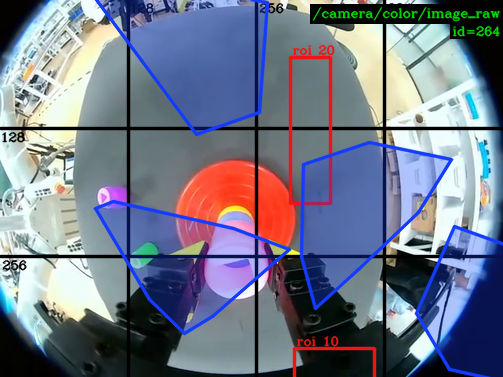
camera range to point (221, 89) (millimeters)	247
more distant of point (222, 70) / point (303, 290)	point (222, 70)
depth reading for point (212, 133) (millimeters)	243
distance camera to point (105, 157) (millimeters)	235
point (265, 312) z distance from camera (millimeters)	232
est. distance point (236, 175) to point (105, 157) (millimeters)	258
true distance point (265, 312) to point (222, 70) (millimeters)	446
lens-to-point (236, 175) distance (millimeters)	222
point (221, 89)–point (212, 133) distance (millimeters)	82
